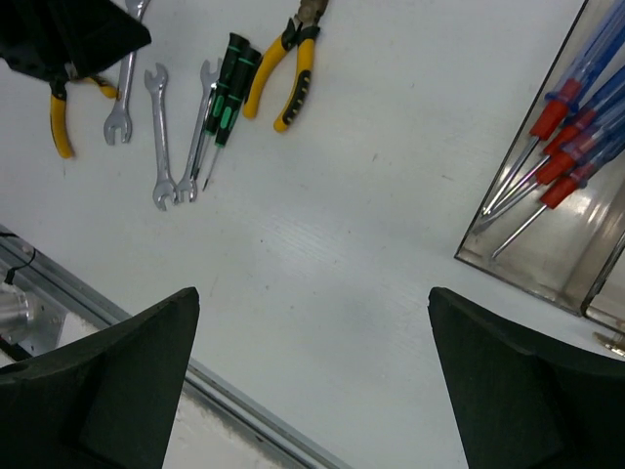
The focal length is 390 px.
At what distance from the camera does the surface at (419,259) appear in inches? Round it. Say it as you would aloud.
Answer:
Thirteen inches.
What depth does the camera see the surface at (143,421) at in inches? Round it. Say it as you would aloud.
Answer:
Four inches.
Depth to the surface at (351,440), please. Use inches. Round it. Say it as you would aloud.
Answer:
Fourteen inches.
How far into the scene is the surface at (586,126), counting from the camera in inches? Round it. Say it as you would aloud.
Answer:
Ten inches.
How much more distant than the surface at (563,426) is the surface at (478,308) in inches? Round it. Say it as you would aloud.
Answer:
Two inches.
How far off is the surface at (578,263) from the surface at (419,259) in inches? Round it. Say it as you would aloud.
Answer:
Four inches.
For this image, determine the depth of the surface at (578,263). Use inches. Round it. Say it as you would aloud.
Answer:
Eleven inches.
